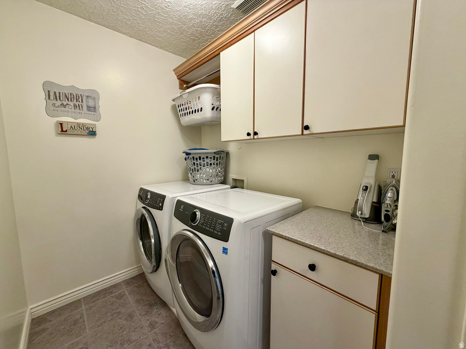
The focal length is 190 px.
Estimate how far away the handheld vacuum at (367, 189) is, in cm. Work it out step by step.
Opposite edges: (369, 154), (365, 222)
True span across the line of sight ≈ 39.7 cm
Span in pixels = √((369 - 365)² + (222 - 154)²) = 68 px
Distance = focal length × true span / span in pixels = 190 × 39.7 / 68 = 110.9 cm
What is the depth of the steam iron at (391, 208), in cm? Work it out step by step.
Opposite edges: (392, 179), (387, 230)
True span across the line of sight ≈ 26.0 cm
Span in pixels = √((392 - 387)² + (230 - 179)²) = 51 px
Distance = focal length × true span / span in pixels = 190 × 26.0 / 51 = 96.9 cm
